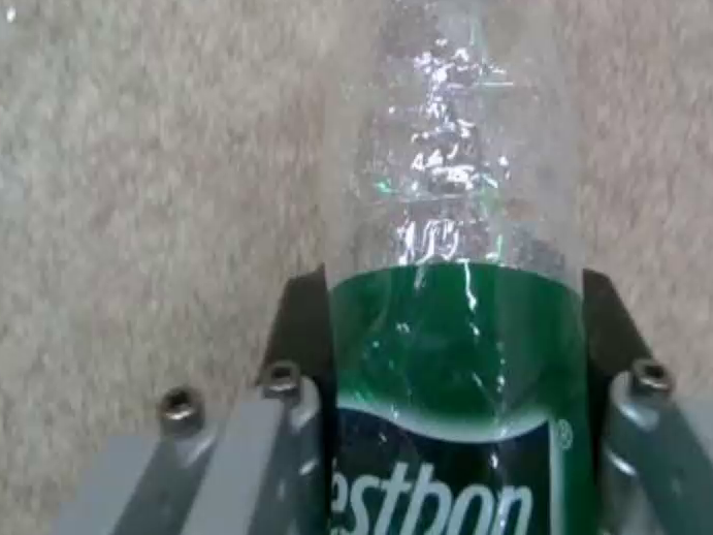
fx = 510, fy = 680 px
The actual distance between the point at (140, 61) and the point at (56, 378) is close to 2.9 in.
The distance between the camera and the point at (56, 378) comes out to 5.5 in.
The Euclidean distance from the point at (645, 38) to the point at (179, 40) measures 6.1 in.
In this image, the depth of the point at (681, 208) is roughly 6.1 in.
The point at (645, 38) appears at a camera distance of 6.6 in.
